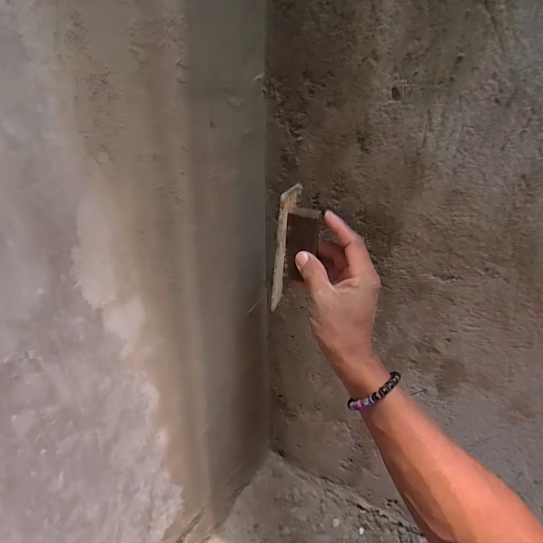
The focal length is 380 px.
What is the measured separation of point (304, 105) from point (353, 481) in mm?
620

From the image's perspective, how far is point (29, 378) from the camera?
268 mm

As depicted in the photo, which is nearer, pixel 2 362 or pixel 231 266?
pixel 2 362

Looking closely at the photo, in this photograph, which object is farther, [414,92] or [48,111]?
[414,92]

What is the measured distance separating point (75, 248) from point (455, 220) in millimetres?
331

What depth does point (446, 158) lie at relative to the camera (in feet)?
1.108

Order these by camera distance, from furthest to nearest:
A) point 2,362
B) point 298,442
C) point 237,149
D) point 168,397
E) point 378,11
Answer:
1. point 298,442
2. point 168,397
3. point 237,149
4. point 378,11
5. point 2,362

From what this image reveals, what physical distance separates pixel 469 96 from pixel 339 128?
0.113 m

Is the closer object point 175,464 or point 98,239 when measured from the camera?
point 98,239

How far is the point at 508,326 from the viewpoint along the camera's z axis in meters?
0.395

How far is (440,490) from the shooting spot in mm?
321

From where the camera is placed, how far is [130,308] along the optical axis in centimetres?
32.7

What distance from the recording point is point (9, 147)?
21.0 cm

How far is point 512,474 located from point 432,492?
0.269 m

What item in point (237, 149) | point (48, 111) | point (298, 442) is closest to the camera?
point (48, 111)

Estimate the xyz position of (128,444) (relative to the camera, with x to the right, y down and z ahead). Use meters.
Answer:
(-0.147, 0.178, 0.388)

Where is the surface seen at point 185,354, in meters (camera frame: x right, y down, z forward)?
(-0.095, 0.092, 0.418)

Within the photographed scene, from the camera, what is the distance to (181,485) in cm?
51.5

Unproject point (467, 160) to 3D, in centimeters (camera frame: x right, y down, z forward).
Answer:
(17.2, -9.7, 33.1)

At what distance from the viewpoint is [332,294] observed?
0.355 metres

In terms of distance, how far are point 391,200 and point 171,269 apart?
229 mm

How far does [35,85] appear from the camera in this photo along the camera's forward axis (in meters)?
0.210

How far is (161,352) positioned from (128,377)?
0.134 ft
